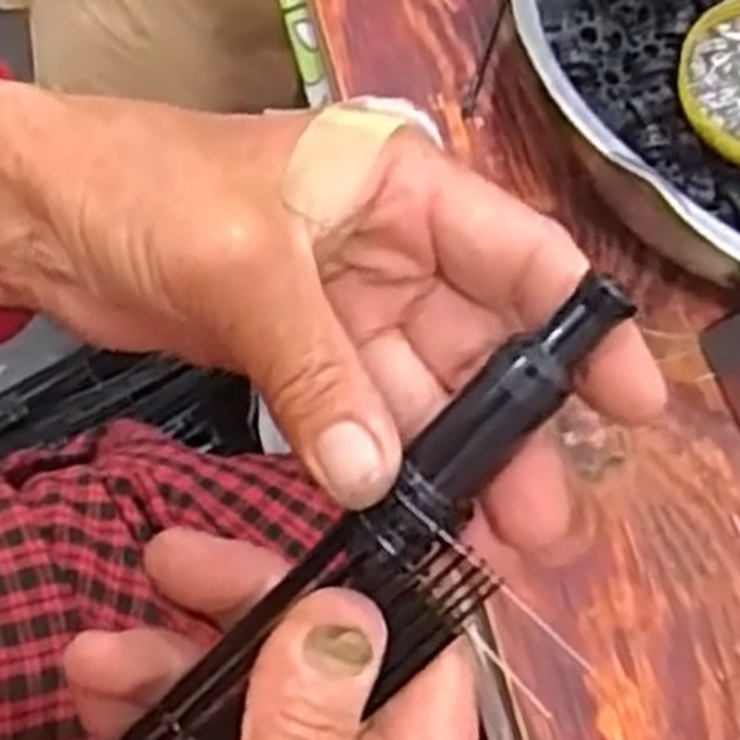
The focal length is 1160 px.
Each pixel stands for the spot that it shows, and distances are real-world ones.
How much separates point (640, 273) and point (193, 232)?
270mm

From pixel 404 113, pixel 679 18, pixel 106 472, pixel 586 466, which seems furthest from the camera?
pixel 106 472

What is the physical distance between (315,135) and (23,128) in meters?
0.07

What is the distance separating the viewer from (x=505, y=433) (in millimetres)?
243

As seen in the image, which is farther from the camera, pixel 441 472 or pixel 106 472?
pixel 106 472

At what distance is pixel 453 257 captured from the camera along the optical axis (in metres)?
0.26

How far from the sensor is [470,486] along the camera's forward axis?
24.9cm

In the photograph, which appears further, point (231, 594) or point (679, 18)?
point (679, 18)

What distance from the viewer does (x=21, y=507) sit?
0.57m

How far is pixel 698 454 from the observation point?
43.5 cm

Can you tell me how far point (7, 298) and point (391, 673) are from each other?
132mm

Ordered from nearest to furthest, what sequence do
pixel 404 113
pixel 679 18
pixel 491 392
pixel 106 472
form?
pixel 491 392 < pixel 404 113 < pixel 679 18 < pixel 106 472

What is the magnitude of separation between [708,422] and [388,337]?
207mm

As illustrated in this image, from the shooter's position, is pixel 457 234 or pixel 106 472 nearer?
pixel 457 234

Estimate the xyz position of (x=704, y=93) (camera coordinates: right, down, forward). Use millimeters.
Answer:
(136, -112, 469)

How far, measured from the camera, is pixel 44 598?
53.6cm

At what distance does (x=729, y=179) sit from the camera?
1.532 feet

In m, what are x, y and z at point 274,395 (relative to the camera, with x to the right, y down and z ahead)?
(-0.020, 0.005, 0.244)

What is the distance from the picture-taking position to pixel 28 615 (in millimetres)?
531

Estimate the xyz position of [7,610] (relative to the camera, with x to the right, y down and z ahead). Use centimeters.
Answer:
(-16.5, 11.0, 52.8)

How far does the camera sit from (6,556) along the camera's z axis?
543 mm

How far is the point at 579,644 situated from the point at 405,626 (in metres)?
0.16

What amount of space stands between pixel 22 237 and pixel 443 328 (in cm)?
10.0
